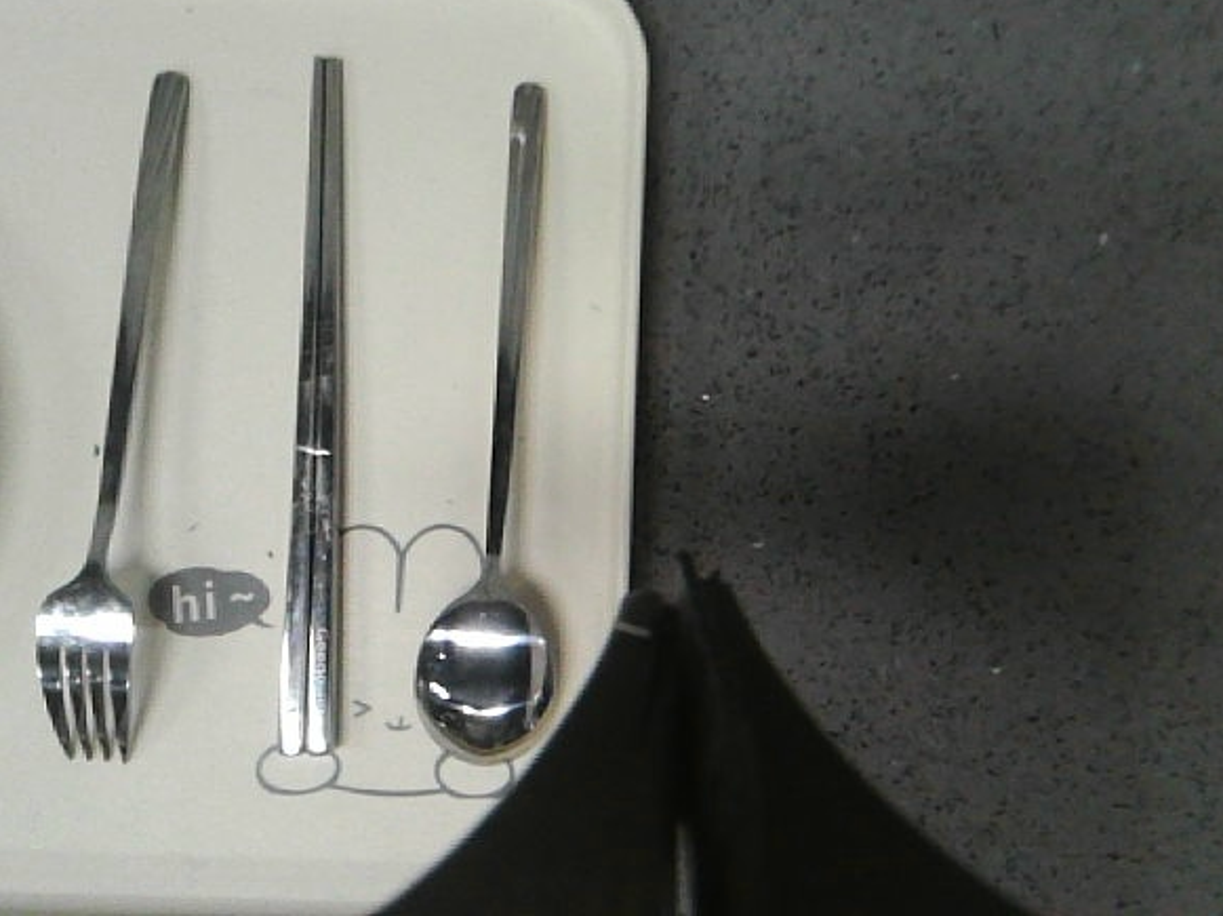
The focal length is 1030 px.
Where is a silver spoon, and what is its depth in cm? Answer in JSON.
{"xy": [485, 662], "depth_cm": 27.3}
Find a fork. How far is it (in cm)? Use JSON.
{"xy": [87, 620], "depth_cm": 26.6}
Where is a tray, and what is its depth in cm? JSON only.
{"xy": [209, 822], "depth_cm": 27.5}
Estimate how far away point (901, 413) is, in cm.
29.3
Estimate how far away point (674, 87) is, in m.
0.30
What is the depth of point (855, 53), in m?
0.30
